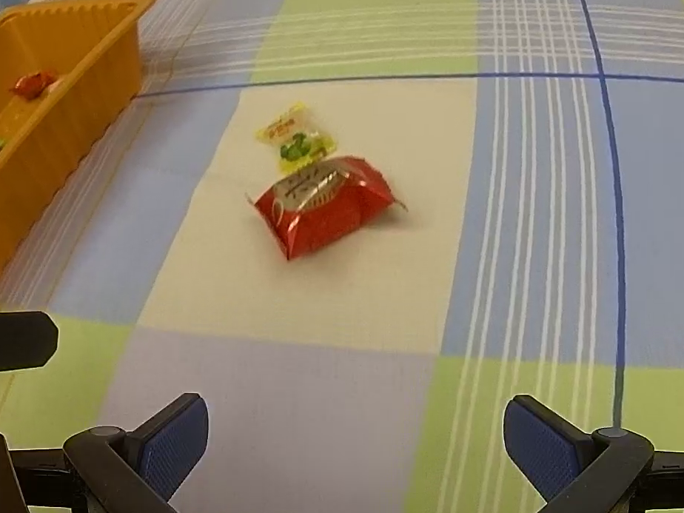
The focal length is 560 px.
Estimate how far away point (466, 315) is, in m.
0.223
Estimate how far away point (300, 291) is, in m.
0.248
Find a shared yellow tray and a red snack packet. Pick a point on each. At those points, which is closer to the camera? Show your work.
Shared yellow tray: at (79, 40), depth: about 37.4 cm
Red snack packet: at (326, 200), depth: about 23.8 cm
Comparison: 23.8 < 37.4
Closer to the camera: red snack packet
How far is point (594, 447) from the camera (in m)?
0.091
